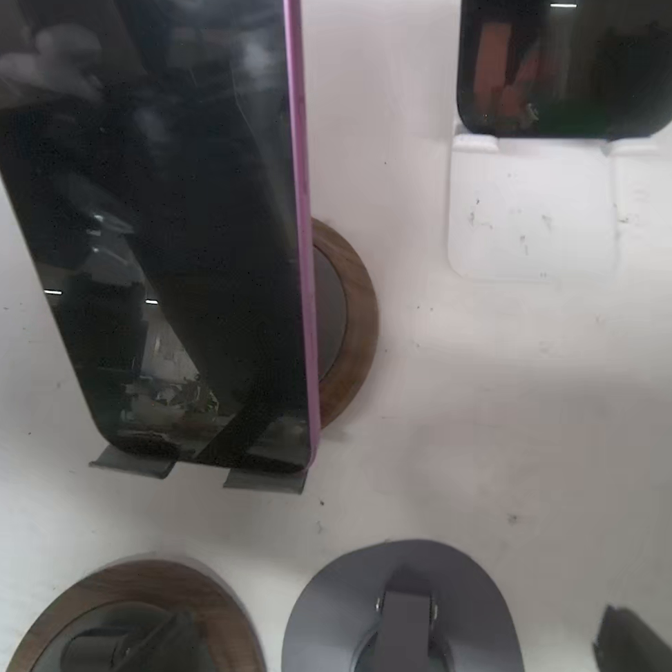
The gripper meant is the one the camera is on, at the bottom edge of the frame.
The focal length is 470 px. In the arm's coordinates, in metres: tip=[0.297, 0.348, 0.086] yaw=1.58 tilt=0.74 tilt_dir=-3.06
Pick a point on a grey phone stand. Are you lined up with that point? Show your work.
Grey phone stand: at (318, 649)
Spot straight below the gripper: (417, 581)
Offset right in the image ≈ -0.035 m
Offset up in the image ≈ -0.022 m
Image right, in the arm's axes = (cos(yaw), sin(yaw)) = (cos(1.58), sin(1.58)) = (-0.009, 1.000)
Image up, in the arm's axes = (-sin(yaw), cos(yaw)) = (-1.000, -0.009)
Move = offset right * image right + offset up * image up = -0.035 * (-0.009, 1.000) + (-0.022) * (-1.000, -0.009) = (0.022, -0.035) m
Target = tip + move = (0.297, 0.348) + (0.022, -0.035) = (0.319, 0.313) m
Distance to move = sqrt(0.022^2 + (-0.035)^2) = 0.041 m
Lined up (within 0.02 m)? 0.041 >= 0.02, so no
